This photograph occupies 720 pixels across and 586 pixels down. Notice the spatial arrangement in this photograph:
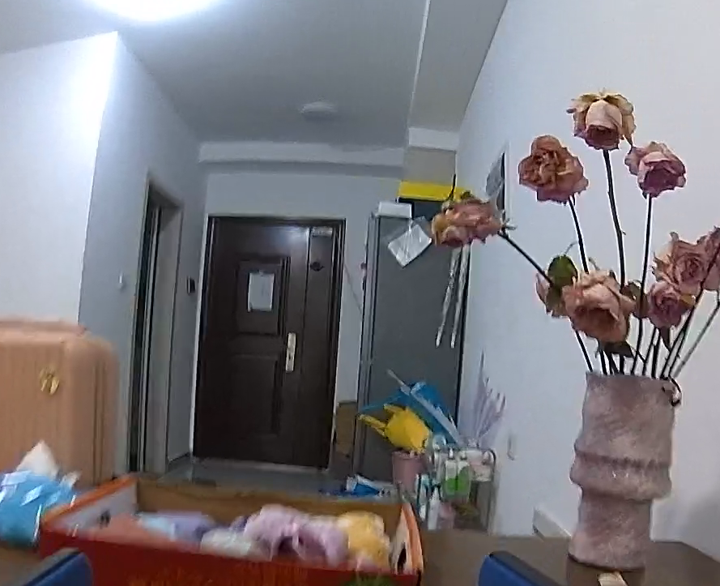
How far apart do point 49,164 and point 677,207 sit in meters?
2.960

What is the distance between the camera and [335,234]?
5.111m

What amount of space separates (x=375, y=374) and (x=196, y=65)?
7.157ft

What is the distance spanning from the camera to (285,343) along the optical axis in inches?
196.03

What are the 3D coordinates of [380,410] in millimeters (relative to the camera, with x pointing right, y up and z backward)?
(109, -611, -3120)

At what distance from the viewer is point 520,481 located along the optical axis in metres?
1.854

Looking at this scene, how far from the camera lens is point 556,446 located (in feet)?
5.078

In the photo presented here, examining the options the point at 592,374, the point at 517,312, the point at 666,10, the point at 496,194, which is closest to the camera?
the point at 592,374

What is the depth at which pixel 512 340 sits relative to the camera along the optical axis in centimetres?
222.0

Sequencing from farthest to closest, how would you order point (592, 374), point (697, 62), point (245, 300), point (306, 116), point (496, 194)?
point (245, 300) → point (306, 116) → point (496, 194) → point (697, 62) → point (592, 374)

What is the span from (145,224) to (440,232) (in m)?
3.552

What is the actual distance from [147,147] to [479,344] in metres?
2.398

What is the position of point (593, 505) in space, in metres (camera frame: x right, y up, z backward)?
(0.296, -0.248, -0.674)

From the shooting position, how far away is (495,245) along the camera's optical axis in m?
2.621

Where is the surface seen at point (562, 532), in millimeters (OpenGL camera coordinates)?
(520, -568, -1359)

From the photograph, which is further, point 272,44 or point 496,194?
point 272,44

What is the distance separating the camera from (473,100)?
131.37 inches

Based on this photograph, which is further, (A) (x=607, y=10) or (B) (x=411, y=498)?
(B) (x=411, y=498)

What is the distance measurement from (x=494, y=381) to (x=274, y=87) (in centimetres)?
247.6

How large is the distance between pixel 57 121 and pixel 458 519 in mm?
2823

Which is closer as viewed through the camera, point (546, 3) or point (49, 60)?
point (546, 3)

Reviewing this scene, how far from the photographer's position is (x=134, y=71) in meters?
3.327

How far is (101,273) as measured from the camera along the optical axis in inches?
121.47
